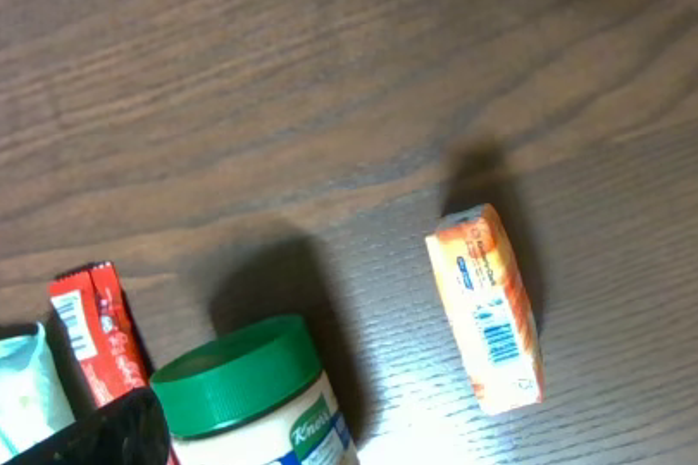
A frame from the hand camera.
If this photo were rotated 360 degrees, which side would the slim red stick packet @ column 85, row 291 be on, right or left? left
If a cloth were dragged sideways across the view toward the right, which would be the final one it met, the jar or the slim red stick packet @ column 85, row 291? the jar
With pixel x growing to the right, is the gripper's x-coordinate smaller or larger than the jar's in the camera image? larger
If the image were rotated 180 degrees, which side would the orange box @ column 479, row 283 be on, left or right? left
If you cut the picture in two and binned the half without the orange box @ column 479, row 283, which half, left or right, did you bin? left
